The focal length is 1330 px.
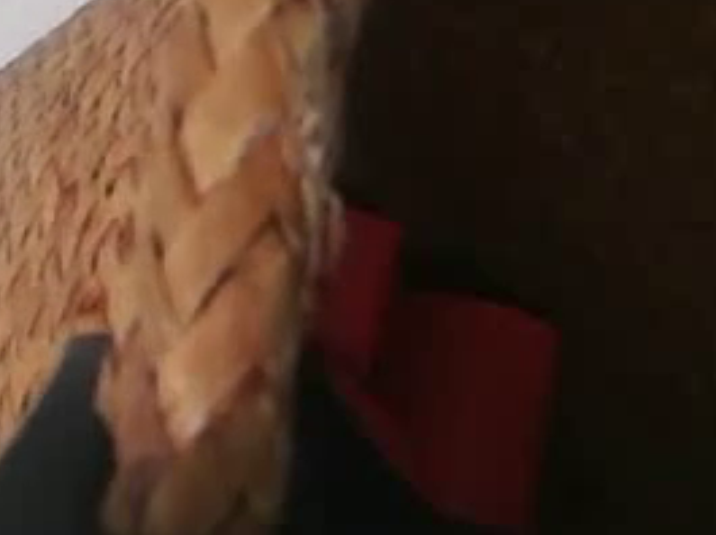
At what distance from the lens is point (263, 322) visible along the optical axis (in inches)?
3.26

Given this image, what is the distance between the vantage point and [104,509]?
0.087 meters

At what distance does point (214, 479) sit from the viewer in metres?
0.083

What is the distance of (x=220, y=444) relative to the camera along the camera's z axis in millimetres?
83

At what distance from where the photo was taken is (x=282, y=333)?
8.4 cm

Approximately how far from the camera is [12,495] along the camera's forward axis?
0.088m
